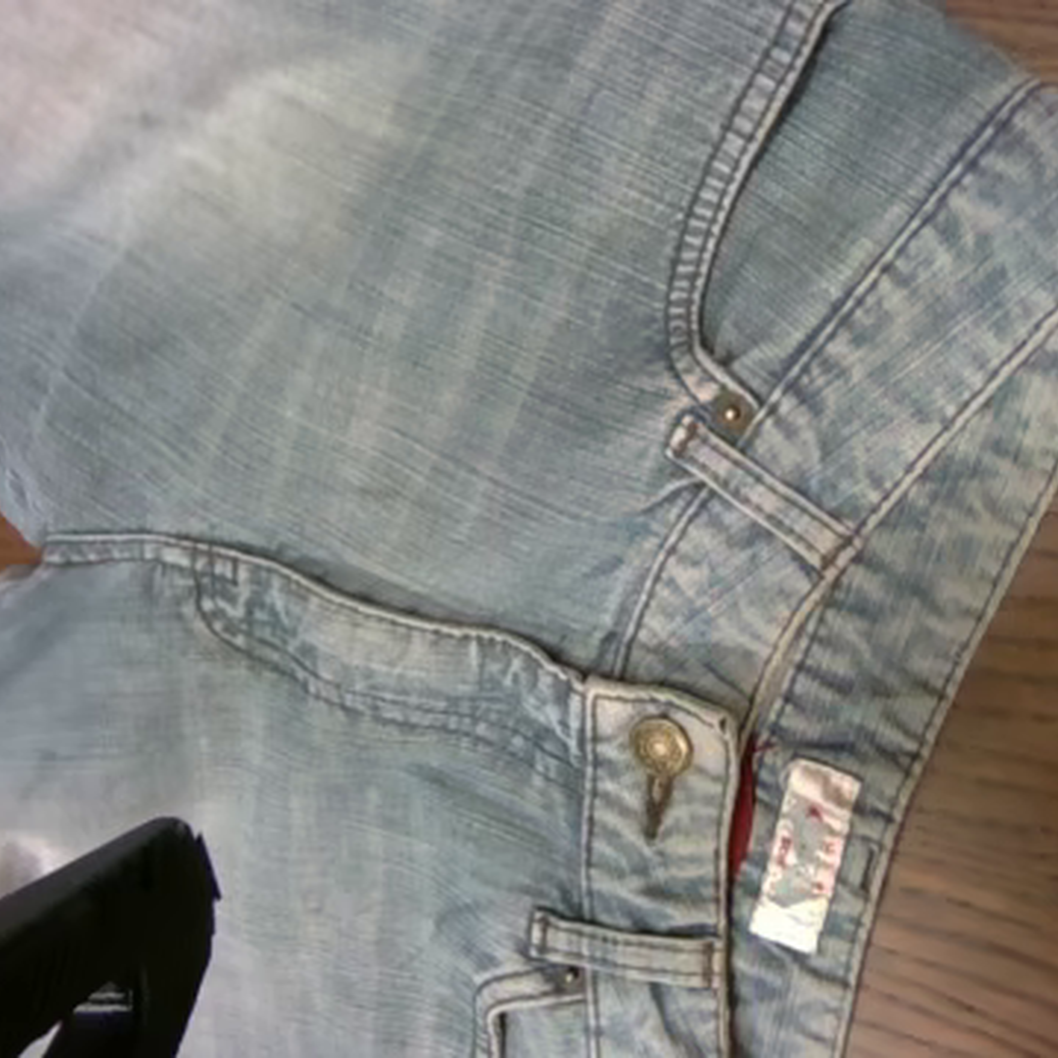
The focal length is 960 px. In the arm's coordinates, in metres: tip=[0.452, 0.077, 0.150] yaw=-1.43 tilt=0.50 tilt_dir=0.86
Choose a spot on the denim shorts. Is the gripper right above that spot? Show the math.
Denim shorts: pixel (509, 348)
Going straight down, the gripper lands at: (870, 629)
Offset right in the picture ≈ -0.104 m
Offset up in the picture ≈ 0.074 m
Picture right, in the arm's axes = (cos(yaw), sin(yaw)) = (cos(-1.43), sin(-1.43)) = (0.140, -0.990)
Picture up, in the arm's axes = (-sin(yaw), cos(yaw)) = (0.990, 0.140)
Move = offset right * picture right + offset up * picture up = -0.104 * (0.140, -0.990) + 0.074 * (0.990, 0.140) = (0.059, 0.113) m
Goal = tip + move = (0.452, 0.077) + (0.059, 0.113) = (0.511, 0.190) m
Length of the move = sqrt(0.059^2 + 0.113^2) = 0.127 m
Lined up (within 0.02 m)? 0.127 >= 0.02, so no
